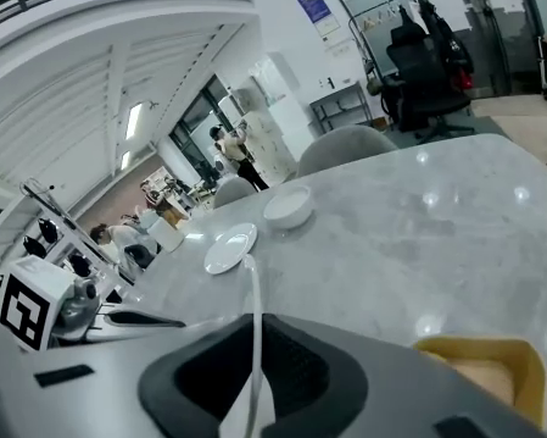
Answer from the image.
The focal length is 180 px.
Seen from the camera, the point at (x=173, y=89) lies at a depth of 336.8cm.
Seen from the camera, the point at (x=424, y=216) lies at a depth of 21.9cm.
Seen from the camera, the point at (x=244, y=195) lies at a depth of 68.3cm.
